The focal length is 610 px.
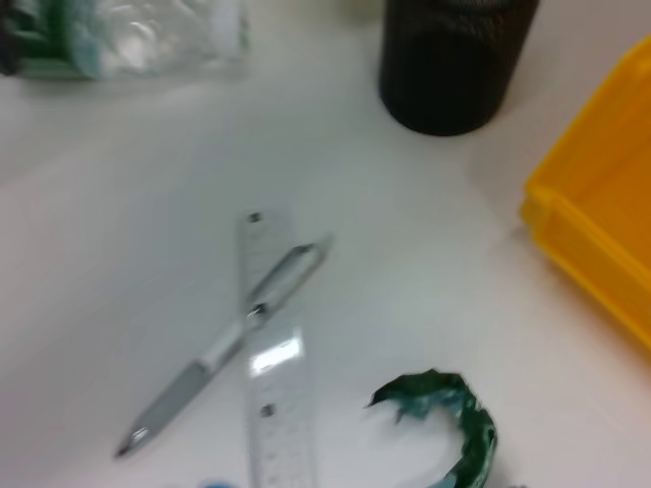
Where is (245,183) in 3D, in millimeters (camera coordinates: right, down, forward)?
(-50, -36, 358)

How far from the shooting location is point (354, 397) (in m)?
0.304

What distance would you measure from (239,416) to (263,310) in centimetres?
5.4

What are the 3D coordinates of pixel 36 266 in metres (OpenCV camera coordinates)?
(-0.160, 0.012, 0.337)

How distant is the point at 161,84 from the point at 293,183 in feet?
0.367

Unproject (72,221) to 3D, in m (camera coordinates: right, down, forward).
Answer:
(-0.146, -0.014, 0.349)

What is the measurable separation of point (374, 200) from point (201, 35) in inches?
6.08

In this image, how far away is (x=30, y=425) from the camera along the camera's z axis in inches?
11.83

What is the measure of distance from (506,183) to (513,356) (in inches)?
4.00

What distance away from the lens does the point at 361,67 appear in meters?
0.394

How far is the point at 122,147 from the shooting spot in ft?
1.213

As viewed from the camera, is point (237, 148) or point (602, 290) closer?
point (602, 290)

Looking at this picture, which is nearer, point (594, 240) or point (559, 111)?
point (594, 240)

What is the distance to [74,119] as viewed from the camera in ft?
1.244

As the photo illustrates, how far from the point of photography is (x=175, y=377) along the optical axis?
1.014 feet

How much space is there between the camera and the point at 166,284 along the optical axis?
331 millimetres

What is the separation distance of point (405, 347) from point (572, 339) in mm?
85

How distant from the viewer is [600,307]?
32.2cm

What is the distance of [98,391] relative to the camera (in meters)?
0.307

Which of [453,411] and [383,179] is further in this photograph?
[383,179]

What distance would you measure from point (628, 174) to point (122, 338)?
292 mm
